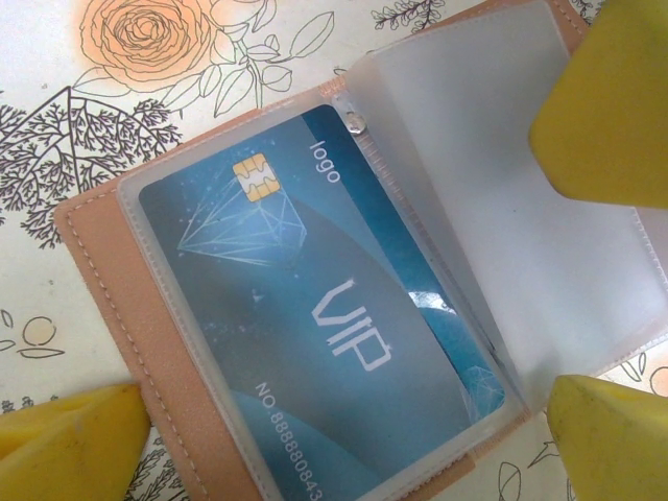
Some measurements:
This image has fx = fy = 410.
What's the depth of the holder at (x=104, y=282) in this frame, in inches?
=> 3.8 in
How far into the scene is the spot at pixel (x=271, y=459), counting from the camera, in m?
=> 0.088 m
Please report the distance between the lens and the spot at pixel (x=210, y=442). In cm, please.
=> 9.0 cm
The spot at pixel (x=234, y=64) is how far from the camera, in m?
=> 0.119 m
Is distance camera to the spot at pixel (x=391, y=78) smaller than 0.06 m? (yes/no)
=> no
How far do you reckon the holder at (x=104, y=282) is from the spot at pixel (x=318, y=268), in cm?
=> 5.2 cm
